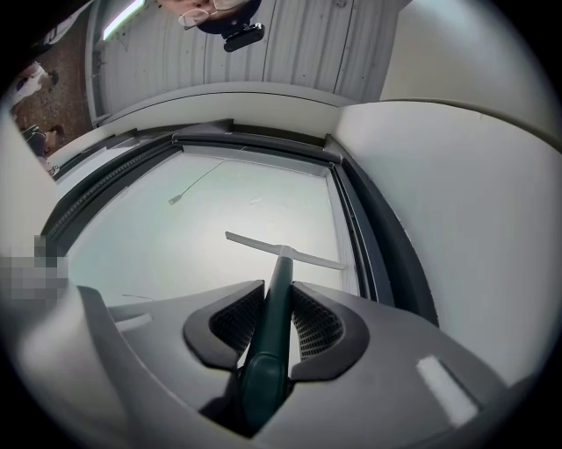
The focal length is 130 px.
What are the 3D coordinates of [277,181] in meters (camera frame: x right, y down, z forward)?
(-0.012, -0.133, 0.458)

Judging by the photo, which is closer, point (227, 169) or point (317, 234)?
point (317, 234)

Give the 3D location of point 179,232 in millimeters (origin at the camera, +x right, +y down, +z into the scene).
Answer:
(-224, 29, 250)

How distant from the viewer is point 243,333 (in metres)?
0.07

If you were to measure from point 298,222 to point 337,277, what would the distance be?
0.518 feet

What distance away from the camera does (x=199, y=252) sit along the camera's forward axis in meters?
0.23

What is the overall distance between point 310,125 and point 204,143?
0.88m

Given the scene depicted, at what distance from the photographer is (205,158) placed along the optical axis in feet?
1.75

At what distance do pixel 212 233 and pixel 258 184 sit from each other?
22.9 cm

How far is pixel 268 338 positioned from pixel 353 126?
76.8cm

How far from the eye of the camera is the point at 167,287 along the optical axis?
0.17m

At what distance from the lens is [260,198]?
0.38 metres

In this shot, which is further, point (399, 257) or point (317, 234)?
point (317, 234)

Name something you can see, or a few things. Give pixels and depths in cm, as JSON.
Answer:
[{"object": "white blade", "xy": [285, 253], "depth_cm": 16.1}, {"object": "handle", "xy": [272, 320], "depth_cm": 8.0}]

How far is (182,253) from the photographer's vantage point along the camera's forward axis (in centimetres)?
21.9

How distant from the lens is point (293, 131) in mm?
1011

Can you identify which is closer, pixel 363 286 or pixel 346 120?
pixel 363 286

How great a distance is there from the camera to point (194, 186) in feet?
1.23
